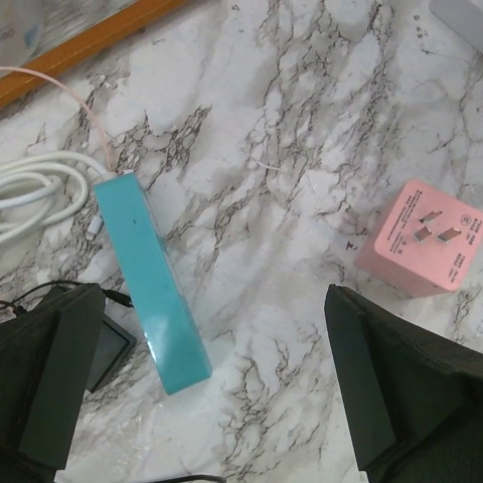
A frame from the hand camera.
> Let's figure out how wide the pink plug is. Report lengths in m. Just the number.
0.062
